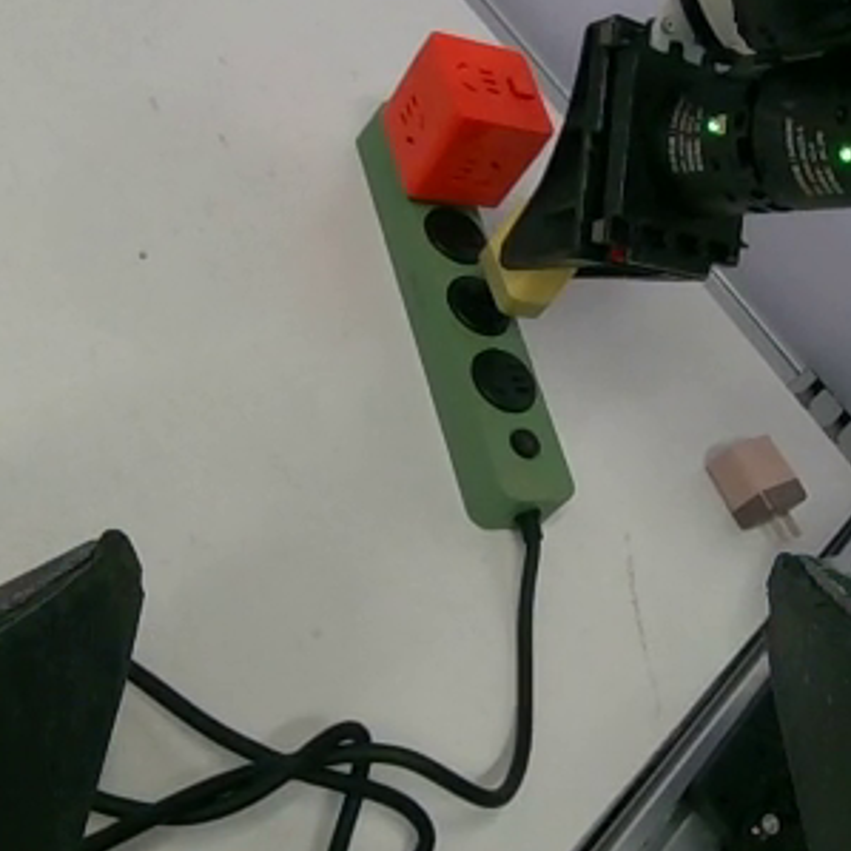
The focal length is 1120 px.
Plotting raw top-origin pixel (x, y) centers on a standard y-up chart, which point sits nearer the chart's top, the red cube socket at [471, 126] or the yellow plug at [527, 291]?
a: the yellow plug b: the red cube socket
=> a
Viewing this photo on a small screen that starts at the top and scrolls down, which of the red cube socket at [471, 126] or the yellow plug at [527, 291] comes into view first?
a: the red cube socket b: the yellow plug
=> a
